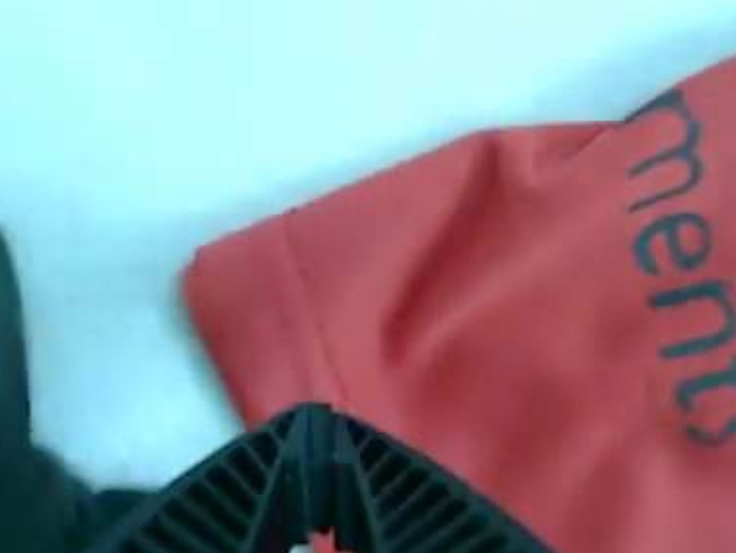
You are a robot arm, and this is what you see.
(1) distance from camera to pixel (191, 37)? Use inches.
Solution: 5.9 in
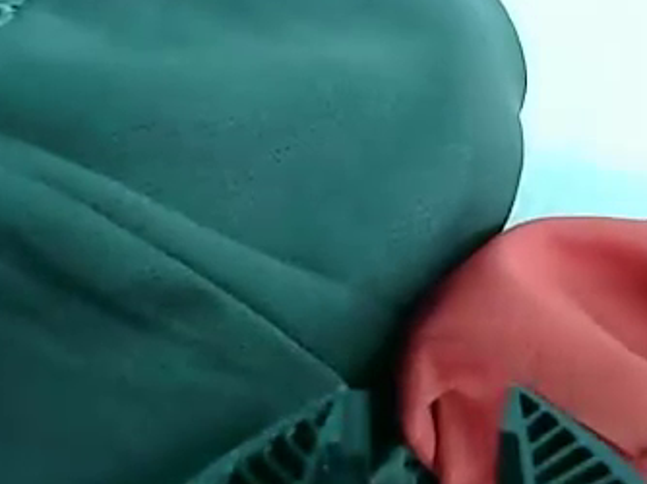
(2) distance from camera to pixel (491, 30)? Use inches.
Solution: 6.5 in
